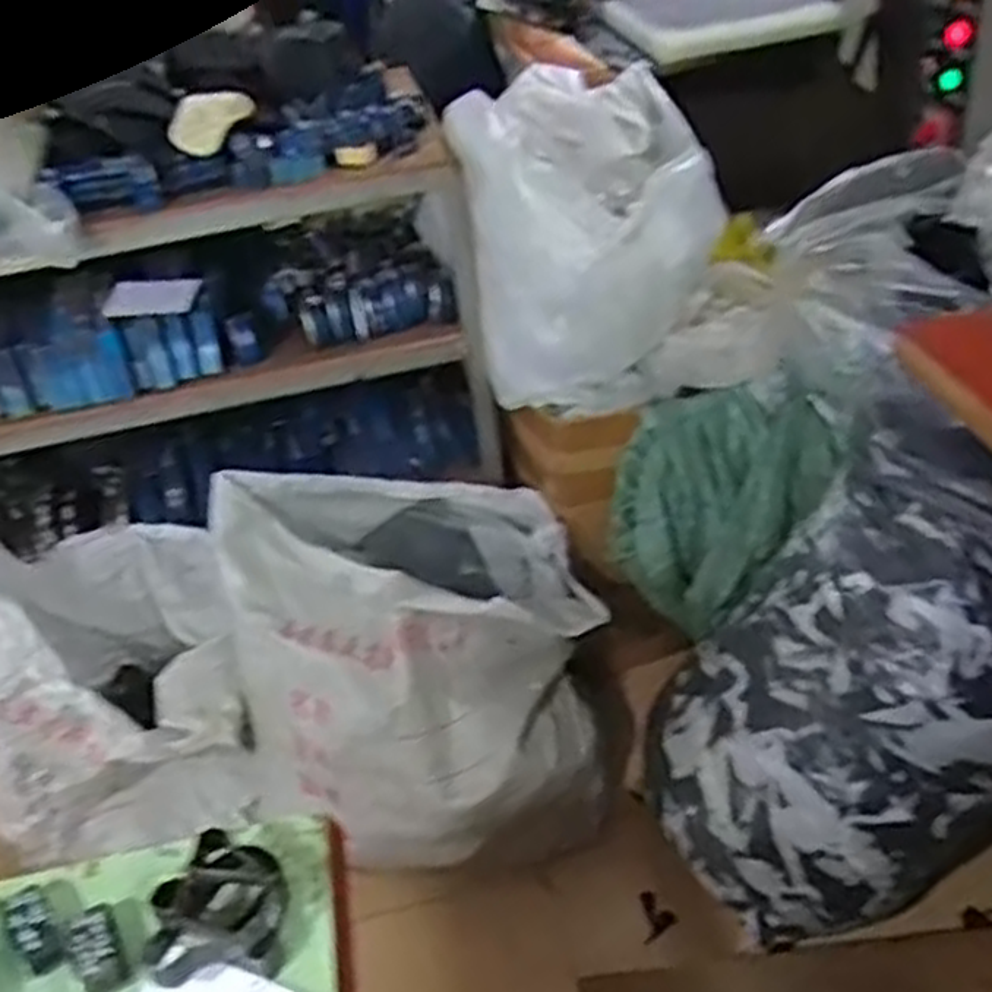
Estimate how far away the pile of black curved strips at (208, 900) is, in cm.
85.7
